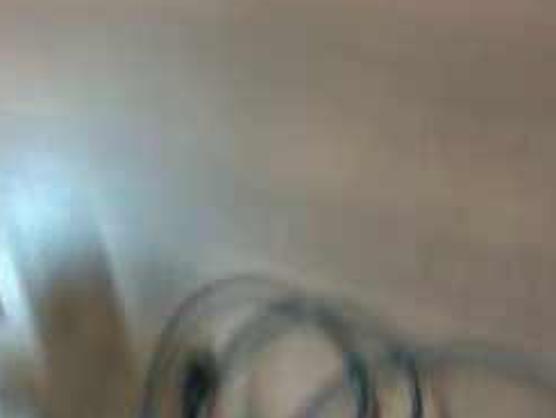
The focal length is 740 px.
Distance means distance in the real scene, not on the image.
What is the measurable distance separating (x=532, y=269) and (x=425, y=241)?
2.32 inches

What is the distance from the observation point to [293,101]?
526mm

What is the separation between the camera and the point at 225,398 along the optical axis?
452 millimetres

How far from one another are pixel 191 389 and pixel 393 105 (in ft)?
0.742

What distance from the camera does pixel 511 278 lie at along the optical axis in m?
0.455

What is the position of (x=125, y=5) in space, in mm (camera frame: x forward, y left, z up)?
(588, 123, 163)

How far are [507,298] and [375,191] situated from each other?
0.326ft

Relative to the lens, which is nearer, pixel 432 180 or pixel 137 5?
pixel 432 180

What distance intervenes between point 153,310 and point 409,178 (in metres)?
0.183

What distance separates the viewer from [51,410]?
466 mm

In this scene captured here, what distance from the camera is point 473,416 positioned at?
1.406ft

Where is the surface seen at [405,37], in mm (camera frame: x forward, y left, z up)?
(531, -81, 114)

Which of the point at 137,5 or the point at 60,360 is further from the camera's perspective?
the point at 137,5

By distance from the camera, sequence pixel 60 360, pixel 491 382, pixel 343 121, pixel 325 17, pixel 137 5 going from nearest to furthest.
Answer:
pixel 491 382, pixel 60 360, pixel 343 121, pixel 325 17, pixel 137 5

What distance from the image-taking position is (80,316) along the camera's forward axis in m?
0.489

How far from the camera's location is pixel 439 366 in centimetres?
44.1

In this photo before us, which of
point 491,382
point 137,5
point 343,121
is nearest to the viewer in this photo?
point 491,382

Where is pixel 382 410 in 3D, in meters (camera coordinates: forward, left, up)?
(0.437, -0.057, -0.115)

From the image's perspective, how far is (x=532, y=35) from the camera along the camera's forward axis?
514 millimetres

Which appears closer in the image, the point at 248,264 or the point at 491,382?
the point at 491,382

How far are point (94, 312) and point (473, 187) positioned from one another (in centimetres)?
25.3

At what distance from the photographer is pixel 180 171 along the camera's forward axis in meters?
0.521

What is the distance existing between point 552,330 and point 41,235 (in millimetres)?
332
